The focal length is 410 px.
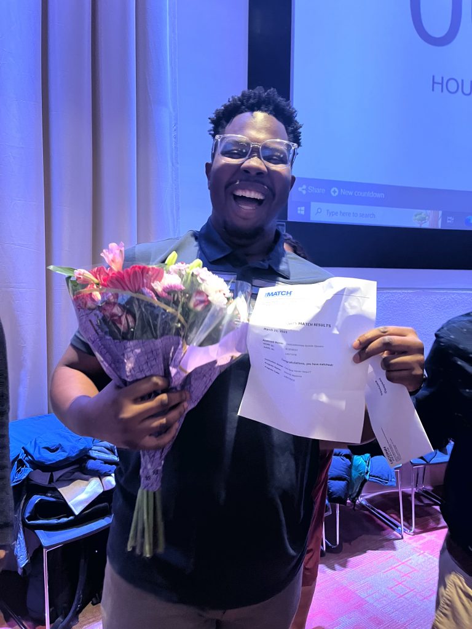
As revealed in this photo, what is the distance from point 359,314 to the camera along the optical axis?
717mm

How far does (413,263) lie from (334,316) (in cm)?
202

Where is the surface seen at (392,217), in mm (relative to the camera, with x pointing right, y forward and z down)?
(921, 2414, -570)

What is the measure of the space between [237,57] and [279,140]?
1.45m

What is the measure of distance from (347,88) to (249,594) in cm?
234

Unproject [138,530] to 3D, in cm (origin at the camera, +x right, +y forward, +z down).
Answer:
(-17, 72, 38)

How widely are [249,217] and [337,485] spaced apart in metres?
1.60

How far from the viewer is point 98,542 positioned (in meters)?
1.73

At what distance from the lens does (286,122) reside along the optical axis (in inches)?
42.9

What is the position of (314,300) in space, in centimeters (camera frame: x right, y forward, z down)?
(14, 72, -3)

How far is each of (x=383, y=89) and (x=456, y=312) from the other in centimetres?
141

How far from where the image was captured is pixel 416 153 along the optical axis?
2.39m

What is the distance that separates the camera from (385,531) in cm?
235

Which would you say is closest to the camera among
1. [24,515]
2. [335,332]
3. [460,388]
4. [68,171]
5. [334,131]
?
[335,332]

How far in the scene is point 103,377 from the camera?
2.92ft

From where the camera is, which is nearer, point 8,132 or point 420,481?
point 8,132

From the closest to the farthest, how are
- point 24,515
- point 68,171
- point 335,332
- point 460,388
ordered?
point 335,332 → point 460,388 → point 24,515 → point 68,171

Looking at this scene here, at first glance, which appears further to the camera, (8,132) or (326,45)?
(326,45)

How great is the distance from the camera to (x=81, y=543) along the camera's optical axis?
1670 millimetres

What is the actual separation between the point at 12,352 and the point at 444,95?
2701mm

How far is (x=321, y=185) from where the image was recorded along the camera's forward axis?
227 cm

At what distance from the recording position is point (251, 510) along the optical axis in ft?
2.65

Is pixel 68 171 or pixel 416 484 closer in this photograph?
pixel 68 171
